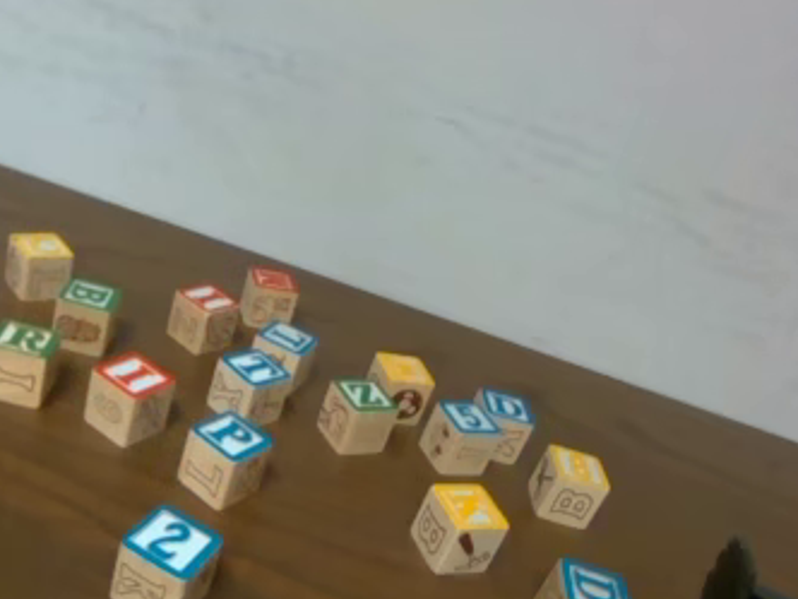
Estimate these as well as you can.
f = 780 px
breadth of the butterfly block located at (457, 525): 4.5 cm
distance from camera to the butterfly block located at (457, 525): 35.3 cm
